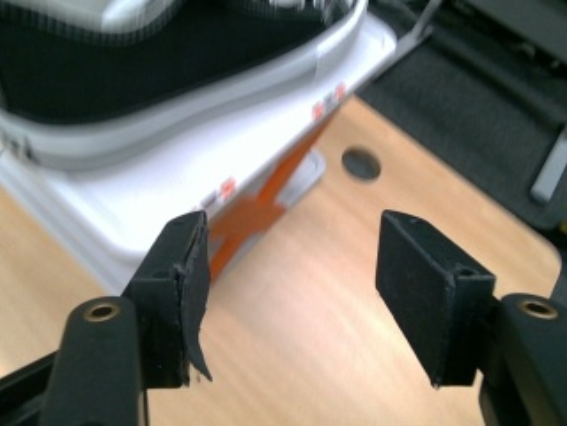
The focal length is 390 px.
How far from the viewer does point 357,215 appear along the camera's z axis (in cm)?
42.3

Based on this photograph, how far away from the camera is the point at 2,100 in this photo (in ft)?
0.51

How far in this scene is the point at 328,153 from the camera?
1.494ft

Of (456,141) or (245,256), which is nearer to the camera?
(245,256)

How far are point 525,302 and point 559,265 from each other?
1.574ft

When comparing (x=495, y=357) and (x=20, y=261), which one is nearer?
(x=495, y=357)

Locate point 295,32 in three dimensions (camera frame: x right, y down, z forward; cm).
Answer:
(0.6, -10.2, 21.9)

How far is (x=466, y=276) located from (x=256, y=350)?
11.27 inches

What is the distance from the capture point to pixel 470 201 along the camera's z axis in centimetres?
47.4

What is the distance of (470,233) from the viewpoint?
451 mm

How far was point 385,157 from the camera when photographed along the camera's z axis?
476 millimetres

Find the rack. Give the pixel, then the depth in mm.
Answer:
(144,205), 182 mm

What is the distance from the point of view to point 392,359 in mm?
358

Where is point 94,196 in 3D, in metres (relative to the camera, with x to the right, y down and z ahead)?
(-0.090, -0.008, 0.178)

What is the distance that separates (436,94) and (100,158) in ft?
5.54

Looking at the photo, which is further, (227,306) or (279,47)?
(227,306)

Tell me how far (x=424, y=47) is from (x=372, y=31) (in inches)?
67.32

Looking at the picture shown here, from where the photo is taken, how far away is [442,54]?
1.78 m
